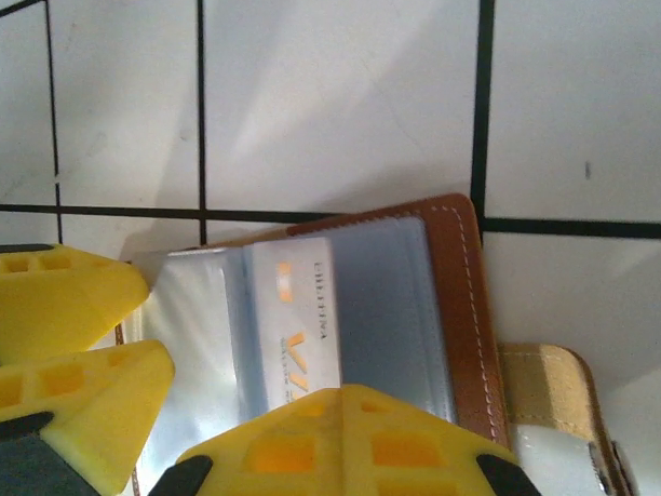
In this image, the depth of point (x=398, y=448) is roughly 7.0 centimetres.
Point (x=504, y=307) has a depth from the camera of 11.0 centimetres.
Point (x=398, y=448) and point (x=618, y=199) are 7.5 centimetres apart.
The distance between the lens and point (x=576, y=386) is 10.1 centimetres.
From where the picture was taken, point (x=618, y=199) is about 9.6 centimetres away.
